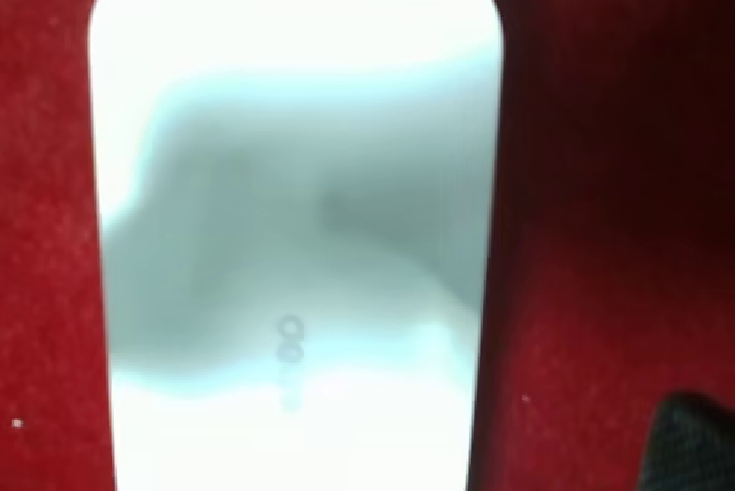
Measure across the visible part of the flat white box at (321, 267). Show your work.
Actual size ≈ 6.1 cm
Edge pixels: (102, 267), (485, 267)
Size in the image = 485 − 102 = 383 px
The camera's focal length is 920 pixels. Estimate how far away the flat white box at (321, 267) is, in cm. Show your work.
Distance = focal length × actual size ÷ size in the image = 920 × 6.1 ÷ 383 = 14.7 cm
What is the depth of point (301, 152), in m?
0.14
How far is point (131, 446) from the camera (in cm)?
16.1
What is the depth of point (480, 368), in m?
0.18
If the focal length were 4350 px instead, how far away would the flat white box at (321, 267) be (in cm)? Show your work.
Distance = focal length × actual size ÷ size in the image = 4350 × 6.1 ÷ 383 = 69.3 cm
